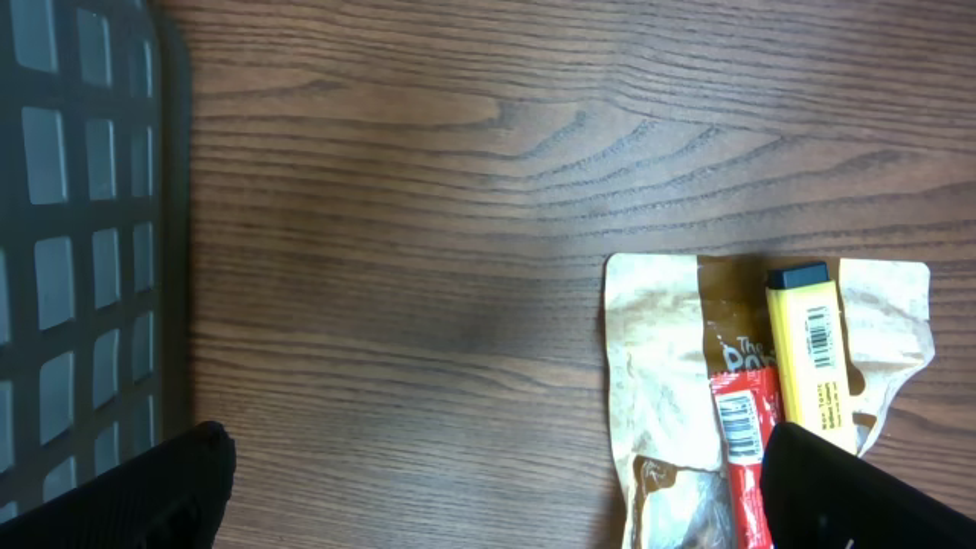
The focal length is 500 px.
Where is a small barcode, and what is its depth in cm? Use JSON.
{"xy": [818, 314], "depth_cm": 20.2}
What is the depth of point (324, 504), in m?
0.268
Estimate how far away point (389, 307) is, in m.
0.247
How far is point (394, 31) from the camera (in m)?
0.224
